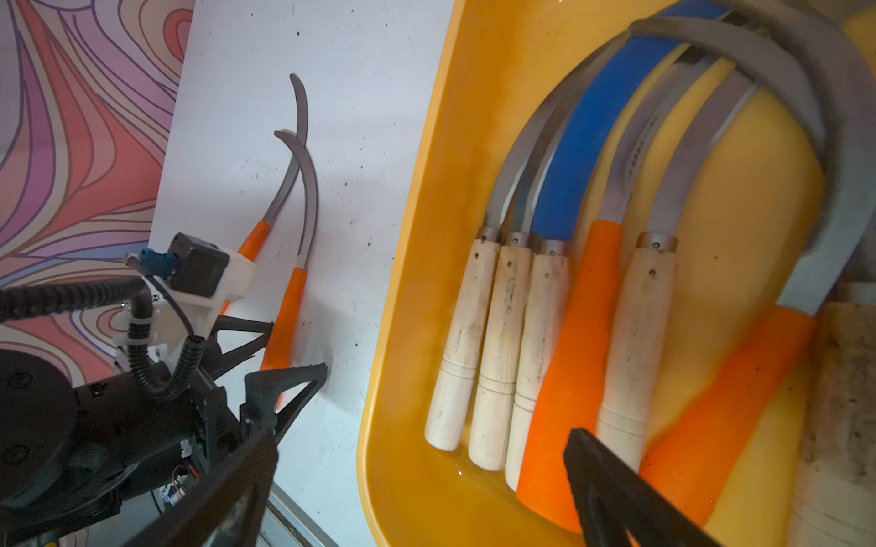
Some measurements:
1. If the hand sits mid-frame, which side of it, left or right, has less room to spare because of the blue blade?
Right.
2. If the blue blade had to be moved to sit on the centre marker, should it go right or left?
Left.
